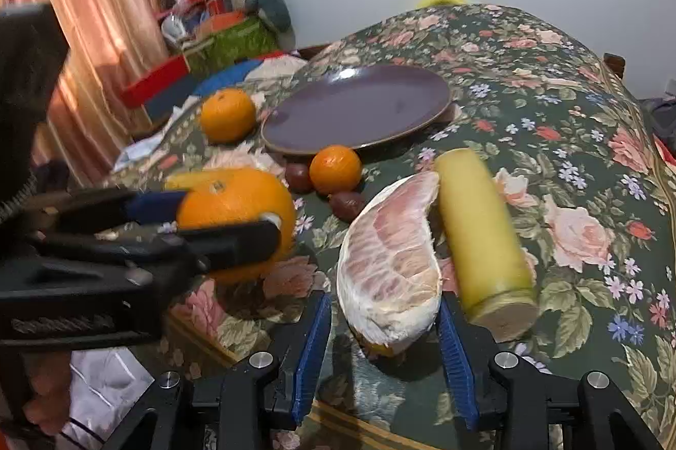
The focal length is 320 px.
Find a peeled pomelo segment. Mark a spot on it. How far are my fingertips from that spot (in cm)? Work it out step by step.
Where the fingertips would meet: at (382, 311), depth ≈ 12.9 cm
Peeled pomelo segment: at (389, 257), depth ≈ 12.7 cm
Ahead = object depth − fingertip depth = 12.7 − 12.9 = -0.2 cm
Right of the fingertips ≈ 0.3 cm
Down from the fingertips ≈ -2.3 cm
Distance = √(ahead² + right² + down²) = √((-0.2)² + 0.3² + (-2.3)²) = 2.3 cm
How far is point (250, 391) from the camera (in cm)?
6.4
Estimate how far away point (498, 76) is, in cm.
35.6
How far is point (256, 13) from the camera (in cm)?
137.9
